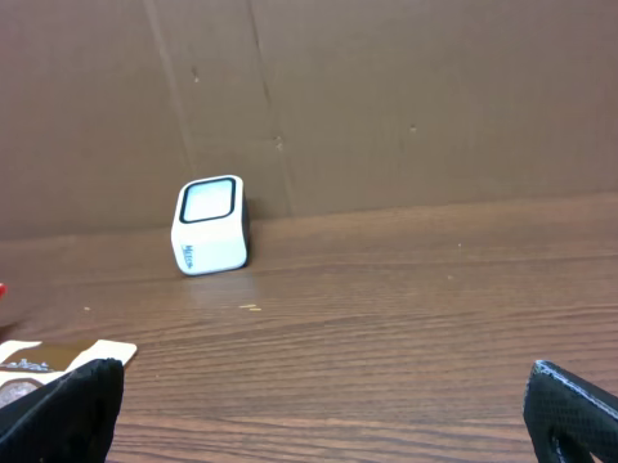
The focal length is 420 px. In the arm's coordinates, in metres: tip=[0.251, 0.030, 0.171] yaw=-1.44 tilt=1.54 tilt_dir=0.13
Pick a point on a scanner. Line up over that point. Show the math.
Scanner: at (210, 224)
Going straight down, the gripper lands: below the image
Gap right in the image ≈ -0.159 m
Gap up in the image ≈ 0.395 m
Image right, in the arm's axes = (cos(yaw), sin(yaw)) = (cos(-1.44), sin(-1.44)) = (0.130, -0.991)
Image up, in the arm's axes = (-sin(yaw), cos(yaw)) = (0.991, 0.130)
Move = gap right × image right + gap up × image up = -0.159 × (0.130, -0.991) + 0.395 × (0.991, 0.130) = (0.371, 0.209) m
New position = tip + move = (0.251, 0.030) + (0.371, 0.209) = (0.622, 0.239) m
Length of the move = √(0.371² + 0.209²) = 0.426 m
Lined up before the move (within 0.02 m)? 0.426 ≥ 0.02, so no
